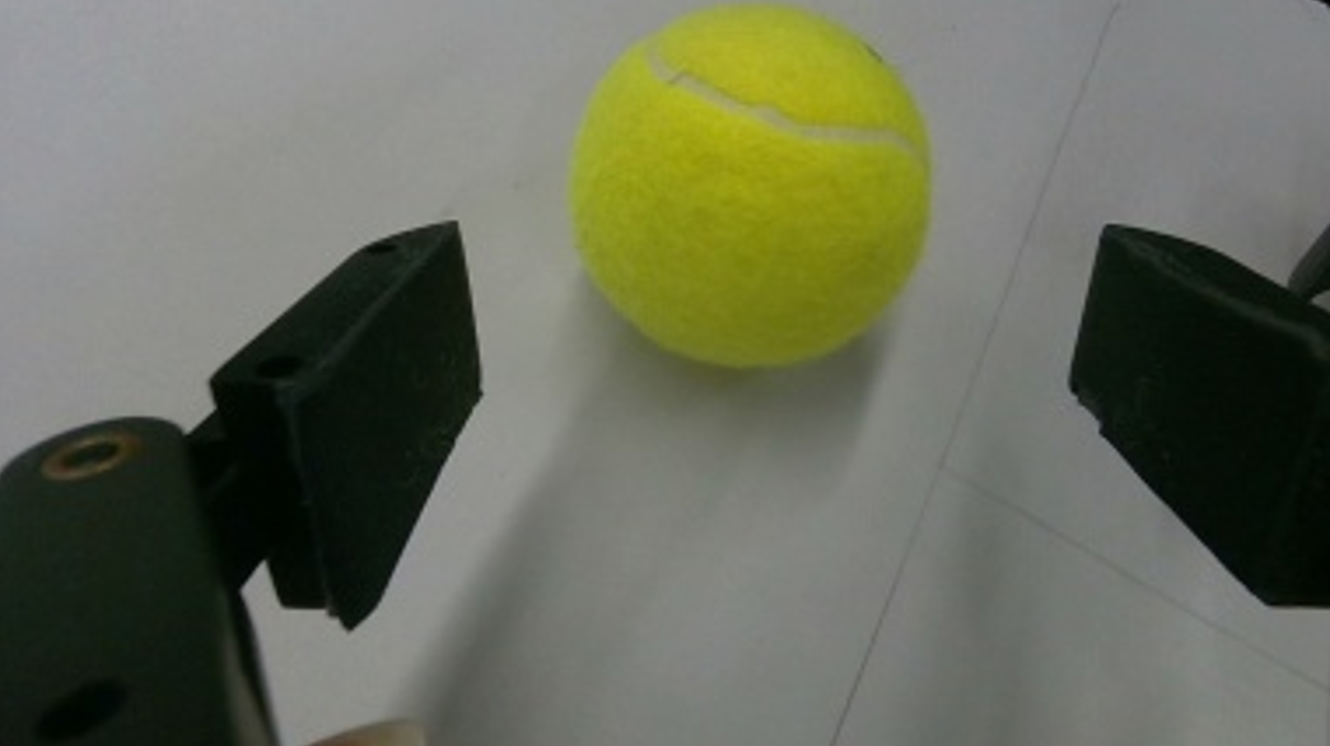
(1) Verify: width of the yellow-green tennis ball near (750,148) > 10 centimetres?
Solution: No
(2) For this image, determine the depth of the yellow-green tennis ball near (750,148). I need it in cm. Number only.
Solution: 11.1
